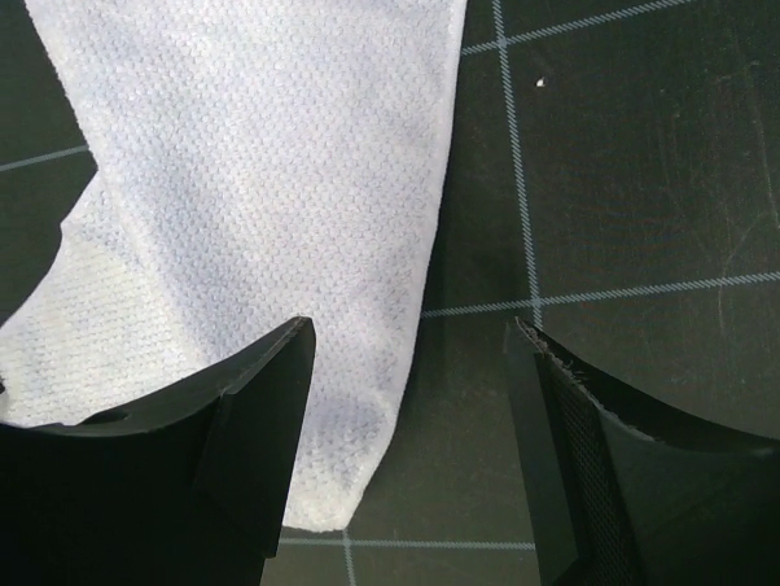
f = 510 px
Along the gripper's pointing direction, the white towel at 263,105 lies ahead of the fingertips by 13 centimetres.
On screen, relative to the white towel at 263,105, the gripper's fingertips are lower.
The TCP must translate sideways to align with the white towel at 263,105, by 7 centimetres to the left.
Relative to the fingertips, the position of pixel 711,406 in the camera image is lower.
